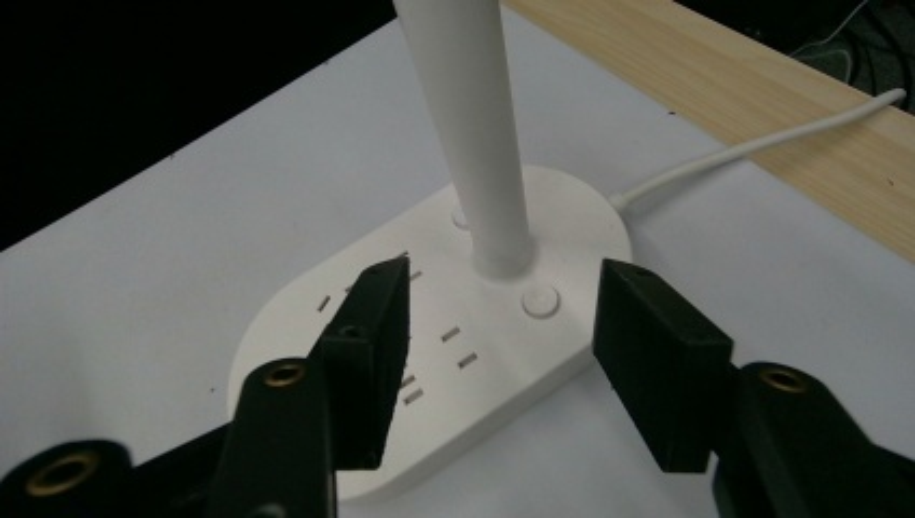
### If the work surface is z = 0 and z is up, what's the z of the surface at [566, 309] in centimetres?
3.0 cm.

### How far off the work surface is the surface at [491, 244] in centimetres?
5.6 cm.

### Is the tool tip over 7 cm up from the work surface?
Yes.

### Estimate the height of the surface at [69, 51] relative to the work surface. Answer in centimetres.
6.2 cm.

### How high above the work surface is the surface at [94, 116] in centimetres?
2.4 cm.

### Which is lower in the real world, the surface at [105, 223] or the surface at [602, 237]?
The surface at [105, 223].

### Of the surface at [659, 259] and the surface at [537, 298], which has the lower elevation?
The surface at [659, 259].

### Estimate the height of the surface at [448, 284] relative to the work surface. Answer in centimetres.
3.0 cm.

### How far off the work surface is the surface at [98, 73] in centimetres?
4.4 cm.

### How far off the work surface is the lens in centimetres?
20.0 cm.

